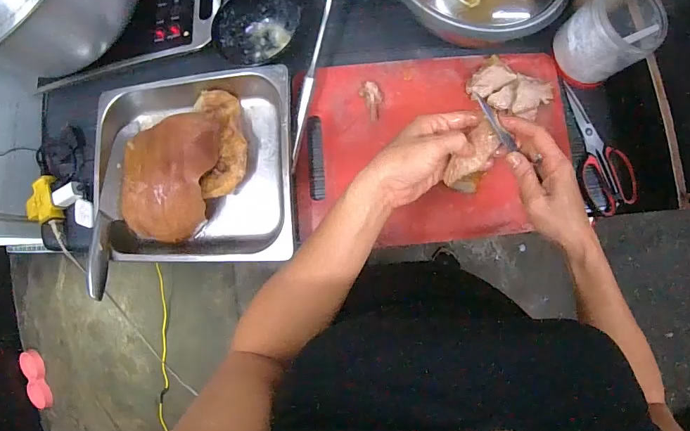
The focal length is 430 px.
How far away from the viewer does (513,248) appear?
4.145 ft

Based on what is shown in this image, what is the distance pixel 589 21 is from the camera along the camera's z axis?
16.77 inches

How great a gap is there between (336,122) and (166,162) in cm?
24.4

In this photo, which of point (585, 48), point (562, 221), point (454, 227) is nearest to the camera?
point (562, 221)

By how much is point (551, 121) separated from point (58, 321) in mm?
1926

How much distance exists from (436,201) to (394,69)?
0.20 meters

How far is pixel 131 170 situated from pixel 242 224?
180 millimetres

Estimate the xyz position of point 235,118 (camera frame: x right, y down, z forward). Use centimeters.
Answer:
(-16.0, -13.7, 59.9)

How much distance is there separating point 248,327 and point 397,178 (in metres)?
0.19

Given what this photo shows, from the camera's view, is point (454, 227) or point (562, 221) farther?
point (454, 227)

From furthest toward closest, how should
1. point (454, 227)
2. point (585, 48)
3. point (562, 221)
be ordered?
point (454, 227), point (585, 48), point (562, 221)

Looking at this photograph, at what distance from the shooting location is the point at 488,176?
0.60m

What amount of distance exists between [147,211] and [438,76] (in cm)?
45.0

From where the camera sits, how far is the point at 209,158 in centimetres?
56.4

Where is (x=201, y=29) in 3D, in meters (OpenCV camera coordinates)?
(-0.227, -0.277, 0.595)

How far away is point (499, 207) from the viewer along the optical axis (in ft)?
1.88

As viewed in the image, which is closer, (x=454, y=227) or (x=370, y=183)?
(x=370, y=183)

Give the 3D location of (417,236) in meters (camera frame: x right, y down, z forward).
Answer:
(0.097, 0.029, 0.577)

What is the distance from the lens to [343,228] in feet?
1.26

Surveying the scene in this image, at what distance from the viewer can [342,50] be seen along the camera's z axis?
616 millimetres

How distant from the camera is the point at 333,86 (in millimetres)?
600

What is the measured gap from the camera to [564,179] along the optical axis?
353 mm
